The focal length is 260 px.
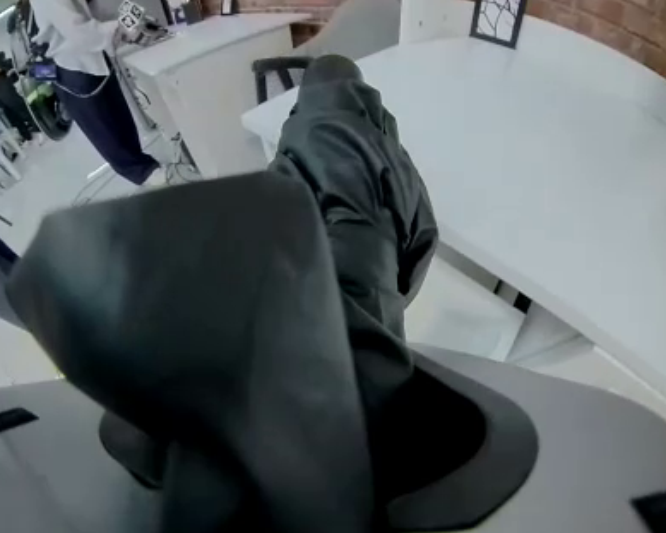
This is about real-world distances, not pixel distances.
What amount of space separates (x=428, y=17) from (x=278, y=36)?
534mm

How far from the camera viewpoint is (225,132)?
0.765 metres

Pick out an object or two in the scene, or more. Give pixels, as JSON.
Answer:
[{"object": "dark folded umbrella", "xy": [353, 187]}]

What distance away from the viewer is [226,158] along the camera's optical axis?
840 millimetres

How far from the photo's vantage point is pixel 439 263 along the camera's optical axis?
13.50 inches

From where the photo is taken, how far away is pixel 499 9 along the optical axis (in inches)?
12.37

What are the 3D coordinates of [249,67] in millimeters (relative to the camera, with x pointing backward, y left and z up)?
(-655, 273, 629)

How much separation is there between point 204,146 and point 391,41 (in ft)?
2.218

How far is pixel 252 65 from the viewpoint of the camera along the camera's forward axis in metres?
0.654

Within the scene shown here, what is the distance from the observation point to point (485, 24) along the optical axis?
0.349 m

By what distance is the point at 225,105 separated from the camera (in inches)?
27.44

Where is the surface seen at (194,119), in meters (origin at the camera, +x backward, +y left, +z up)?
(-0.662, 0.438, 0.445)

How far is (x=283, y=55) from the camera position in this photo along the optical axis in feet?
2.275
